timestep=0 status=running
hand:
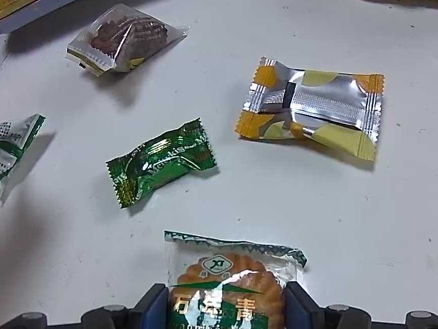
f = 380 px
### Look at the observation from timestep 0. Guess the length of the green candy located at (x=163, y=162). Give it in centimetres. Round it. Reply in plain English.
About 6 centimeters.

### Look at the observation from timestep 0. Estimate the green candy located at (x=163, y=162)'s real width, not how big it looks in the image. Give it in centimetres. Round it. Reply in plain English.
Somewhere near 3 centimeters.

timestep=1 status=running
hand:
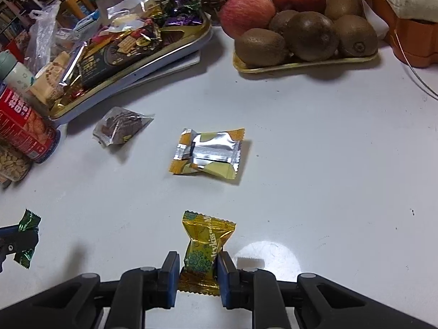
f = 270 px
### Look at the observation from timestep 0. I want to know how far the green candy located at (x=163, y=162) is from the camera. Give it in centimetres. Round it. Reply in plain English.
20 centimeters.

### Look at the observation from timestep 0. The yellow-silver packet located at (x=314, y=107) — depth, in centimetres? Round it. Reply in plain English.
About 19 centimeters from the camera.

